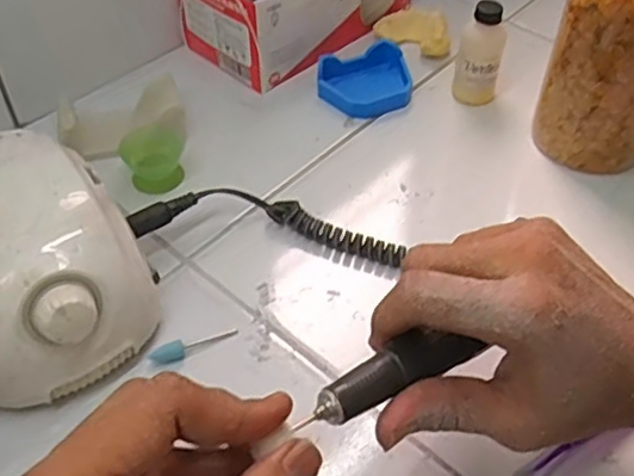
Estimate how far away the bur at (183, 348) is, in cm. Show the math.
Edges: (150, 361), (236, 329)
Actual size ≈ 5.3 cm
Apparent size = √((236 - 150)² + (361 - 329)²) = 92 px
Focal length ≈ 690 px
Depth = focal length × actual size / apparent size = 690 × 5.3 / 92 = 39.8 cm
